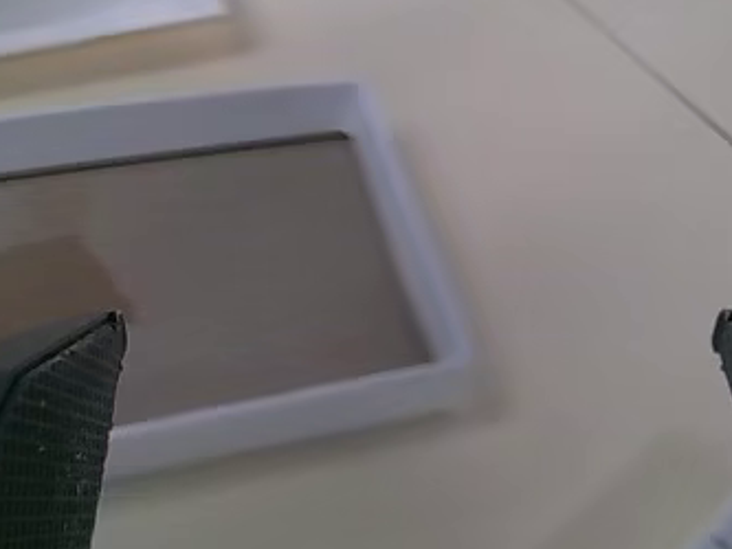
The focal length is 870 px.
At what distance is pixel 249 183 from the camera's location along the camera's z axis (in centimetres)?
23.1

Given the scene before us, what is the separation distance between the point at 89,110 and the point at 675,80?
17.9 cm

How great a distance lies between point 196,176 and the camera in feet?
0.759

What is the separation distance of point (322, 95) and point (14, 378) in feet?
0.608

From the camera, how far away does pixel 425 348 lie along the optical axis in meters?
0.204

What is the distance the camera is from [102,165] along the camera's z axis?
0.757 ft

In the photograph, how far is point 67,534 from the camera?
0.081 metres

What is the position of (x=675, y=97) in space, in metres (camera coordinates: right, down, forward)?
(0.096, -0.055, 0.272)

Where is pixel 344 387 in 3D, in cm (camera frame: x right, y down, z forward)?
(-0.5, 2.4, 18.7)

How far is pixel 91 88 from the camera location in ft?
0.821

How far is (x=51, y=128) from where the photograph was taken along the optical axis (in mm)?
227

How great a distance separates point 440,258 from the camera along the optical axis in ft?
0.726

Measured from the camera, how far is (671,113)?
0.875 feet

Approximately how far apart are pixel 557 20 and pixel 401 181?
0.098 metres

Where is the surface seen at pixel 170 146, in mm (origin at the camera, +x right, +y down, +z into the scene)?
(-54, -35, 238)
